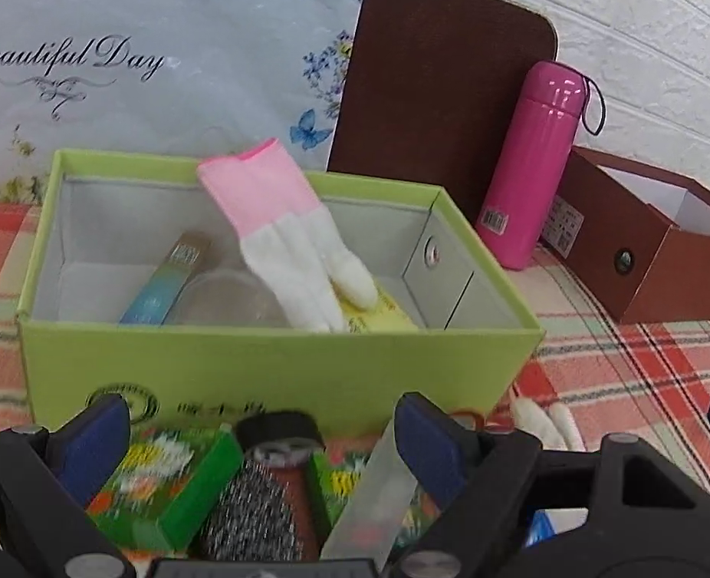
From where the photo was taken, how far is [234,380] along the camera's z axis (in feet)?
0.873

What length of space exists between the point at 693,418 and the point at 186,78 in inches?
20.69

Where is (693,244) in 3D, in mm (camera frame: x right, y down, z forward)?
(329, -38, 479)

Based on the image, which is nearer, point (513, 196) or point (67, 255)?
point (67, 255)

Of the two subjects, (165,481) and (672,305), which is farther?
(672,305)

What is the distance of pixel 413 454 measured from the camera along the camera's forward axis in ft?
0.423

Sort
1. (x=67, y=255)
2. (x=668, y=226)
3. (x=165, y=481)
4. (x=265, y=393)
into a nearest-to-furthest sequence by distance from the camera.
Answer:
(x=165, y=481), (x=265, y=393), (x=67, y=255), (x=668, y=226)

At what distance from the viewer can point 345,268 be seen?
15.16 inches

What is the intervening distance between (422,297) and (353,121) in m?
0.169

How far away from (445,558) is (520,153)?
48.4 cm

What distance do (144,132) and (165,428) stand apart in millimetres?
268

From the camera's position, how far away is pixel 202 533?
229 millimetres

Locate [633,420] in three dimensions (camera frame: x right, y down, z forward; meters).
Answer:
(0.228, 0.106, 0.414)

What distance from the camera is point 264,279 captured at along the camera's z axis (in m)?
0.319

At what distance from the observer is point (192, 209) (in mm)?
371

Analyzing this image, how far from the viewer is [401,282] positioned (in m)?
0.472

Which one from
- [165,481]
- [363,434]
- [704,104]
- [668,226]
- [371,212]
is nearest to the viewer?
[165,481]

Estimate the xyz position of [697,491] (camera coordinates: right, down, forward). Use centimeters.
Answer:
(5.8, 3.3, 7.7)

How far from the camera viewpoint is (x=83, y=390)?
0.243m

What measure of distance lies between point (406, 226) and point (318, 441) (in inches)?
8.02

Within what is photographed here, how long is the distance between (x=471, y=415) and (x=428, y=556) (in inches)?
11.39

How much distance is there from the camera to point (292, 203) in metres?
0.364

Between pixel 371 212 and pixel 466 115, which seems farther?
pixel 466 115
